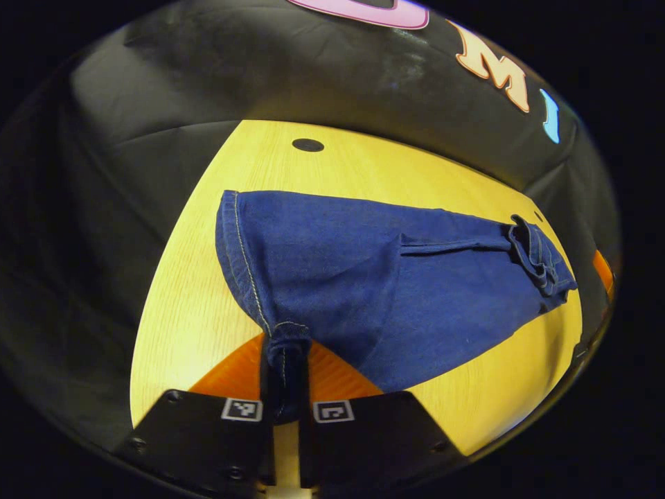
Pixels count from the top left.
* **the spot at pixel (240,200) depth (from camera):** 0.19 m
* **the spot at pixel (188,127) depth (from camera):** 0.34 m
* **the spot at pixel (259,122) depth (from camera):** 0.39 m
* **the spot at pixel (174,210) depth (from camera):** 0.46 m
* **the spot at pixel (228,396) depth (from camera):** 0.06 m
* **the spot at pixel (310,317) depth (from camera):** 0.14 m
